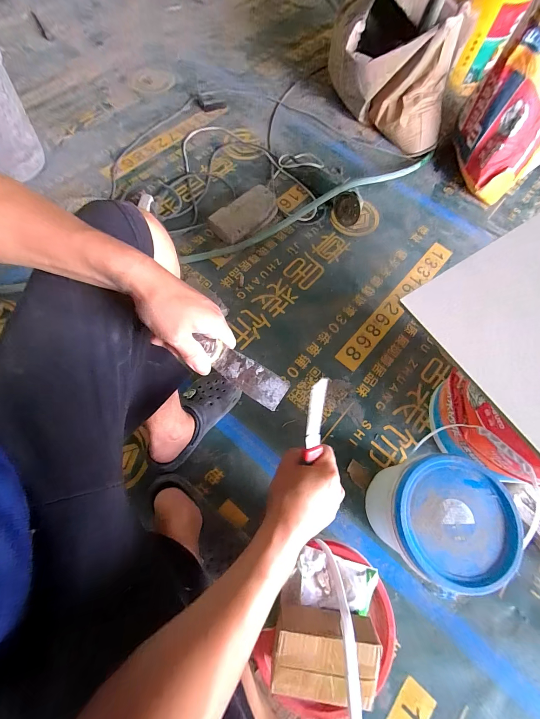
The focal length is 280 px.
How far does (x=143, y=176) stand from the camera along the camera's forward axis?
0.995m

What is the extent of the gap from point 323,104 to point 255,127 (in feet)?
0.981

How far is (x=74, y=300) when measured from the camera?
0.328 m

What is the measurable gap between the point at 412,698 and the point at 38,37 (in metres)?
2.360

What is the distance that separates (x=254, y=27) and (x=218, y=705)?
2114 mm

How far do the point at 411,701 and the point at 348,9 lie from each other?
6.556ft

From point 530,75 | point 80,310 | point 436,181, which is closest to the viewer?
point 80,310

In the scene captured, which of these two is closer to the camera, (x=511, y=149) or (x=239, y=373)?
(x=239, y=373)

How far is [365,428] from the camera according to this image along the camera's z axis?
68.8 cm

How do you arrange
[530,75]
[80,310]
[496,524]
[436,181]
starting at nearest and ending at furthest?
1. [80,310]
2. [496,524]
3. [530,75]
4. [436,181]

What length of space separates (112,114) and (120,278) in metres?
1.274

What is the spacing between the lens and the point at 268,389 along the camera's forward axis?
0.336 m

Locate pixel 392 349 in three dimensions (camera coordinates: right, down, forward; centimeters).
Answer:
(34.1, -2.2, 76.8)

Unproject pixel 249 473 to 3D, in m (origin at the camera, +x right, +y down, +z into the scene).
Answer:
(-0.043, 0.269, 0.637)

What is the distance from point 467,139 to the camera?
98.4cm

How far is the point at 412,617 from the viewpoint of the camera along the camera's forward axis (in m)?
0.529

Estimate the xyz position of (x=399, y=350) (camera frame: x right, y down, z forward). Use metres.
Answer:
(0.362, -0.018, 0.766)

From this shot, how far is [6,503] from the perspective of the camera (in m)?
0.249

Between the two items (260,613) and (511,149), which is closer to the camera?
(260,613)

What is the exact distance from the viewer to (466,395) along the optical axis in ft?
1.846

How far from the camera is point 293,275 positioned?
2.848 feet

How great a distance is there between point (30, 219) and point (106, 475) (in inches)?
9.98

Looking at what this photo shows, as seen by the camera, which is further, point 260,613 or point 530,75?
point 530,75
